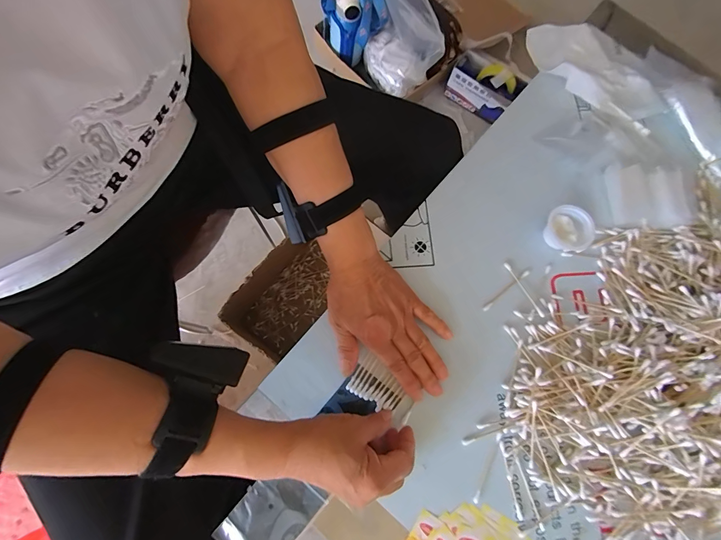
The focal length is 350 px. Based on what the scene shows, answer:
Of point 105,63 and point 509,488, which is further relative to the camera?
point 509,488

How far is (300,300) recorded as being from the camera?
819 mm

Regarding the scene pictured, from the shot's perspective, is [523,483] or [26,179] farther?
[523,483]

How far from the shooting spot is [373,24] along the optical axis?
2.695ft

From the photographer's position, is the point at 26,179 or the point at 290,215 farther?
the point at 290,215

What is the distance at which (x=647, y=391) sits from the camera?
35.1 cm

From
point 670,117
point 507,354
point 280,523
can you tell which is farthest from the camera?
point 670,117

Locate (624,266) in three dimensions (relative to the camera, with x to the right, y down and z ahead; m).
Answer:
(0.309, -0.004, 0.406)

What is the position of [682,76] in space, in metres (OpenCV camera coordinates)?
(0.446, -0.269, 0.480)

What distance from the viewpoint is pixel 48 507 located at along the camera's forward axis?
11.93 inches

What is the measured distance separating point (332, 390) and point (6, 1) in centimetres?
34.5

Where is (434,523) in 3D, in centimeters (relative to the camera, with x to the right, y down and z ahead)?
(7.4, 25.1, 34.3)

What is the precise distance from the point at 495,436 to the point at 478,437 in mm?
18

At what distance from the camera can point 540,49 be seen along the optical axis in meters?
0.480

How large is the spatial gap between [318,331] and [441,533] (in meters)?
0.231

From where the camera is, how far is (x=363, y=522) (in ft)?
1.119

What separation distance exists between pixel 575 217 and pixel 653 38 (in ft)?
1.084

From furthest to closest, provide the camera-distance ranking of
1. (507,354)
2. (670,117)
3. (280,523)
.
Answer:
(670,117)
(507,354)
(280,523)

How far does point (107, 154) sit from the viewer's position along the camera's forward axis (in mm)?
192

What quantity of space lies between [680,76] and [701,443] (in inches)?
18.56

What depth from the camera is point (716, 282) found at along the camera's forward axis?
38.9 cm

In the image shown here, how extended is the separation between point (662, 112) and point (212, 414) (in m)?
0.634

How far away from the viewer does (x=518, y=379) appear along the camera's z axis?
370mm
